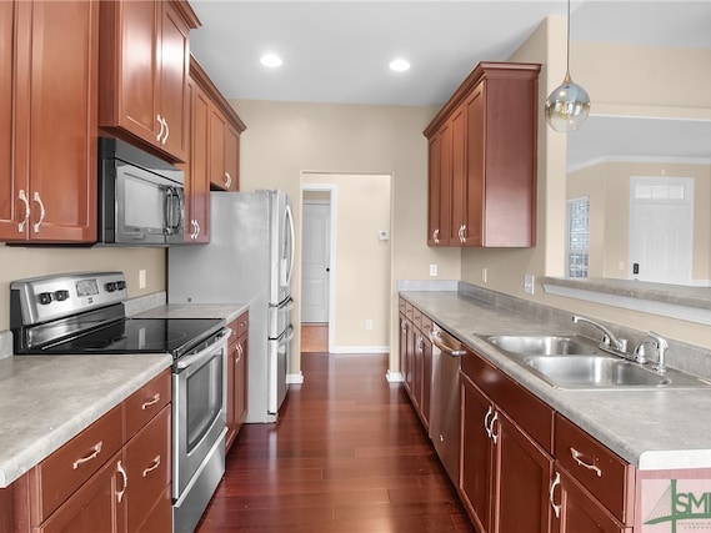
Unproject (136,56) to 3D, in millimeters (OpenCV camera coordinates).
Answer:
(-882, -849, 1812)

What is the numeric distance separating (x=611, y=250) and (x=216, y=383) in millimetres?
4845

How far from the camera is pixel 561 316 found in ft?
7.71

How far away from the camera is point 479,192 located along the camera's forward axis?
2.80 metres

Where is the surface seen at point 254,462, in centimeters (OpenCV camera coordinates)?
(-63, 122, 277)

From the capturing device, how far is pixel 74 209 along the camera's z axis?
5.12 feet

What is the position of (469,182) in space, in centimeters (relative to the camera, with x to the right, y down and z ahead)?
(79, -58, 301)

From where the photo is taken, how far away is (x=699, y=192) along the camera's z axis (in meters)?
5.16

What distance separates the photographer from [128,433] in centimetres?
142

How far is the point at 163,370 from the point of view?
1.70m

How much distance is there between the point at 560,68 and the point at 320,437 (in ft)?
9.27

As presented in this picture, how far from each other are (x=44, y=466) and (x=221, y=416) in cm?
161

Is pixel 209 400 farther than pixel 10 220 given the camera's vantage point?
Yes

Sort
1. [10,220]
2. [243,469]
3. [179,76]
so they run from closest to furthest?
[10,220], [179,76], [243,469]

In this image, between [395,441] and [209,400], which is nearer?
[209,400]

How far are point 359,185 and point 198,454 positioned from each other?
3997mm

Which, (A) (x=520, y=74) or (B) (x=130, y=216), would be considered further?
(A) (x=520, y=74)

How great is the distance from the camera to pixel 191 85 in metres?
2.86

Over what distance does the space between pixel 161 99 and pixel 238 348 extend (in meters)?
1.62

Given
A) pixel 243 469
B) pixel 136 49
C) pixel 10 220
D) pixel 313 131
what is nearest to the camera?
pixel 10 220

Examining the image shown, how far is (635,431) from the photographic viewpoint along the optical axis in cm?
102

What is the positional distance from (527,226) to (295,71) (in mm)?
2164

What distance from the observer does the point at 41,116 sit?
137 cm
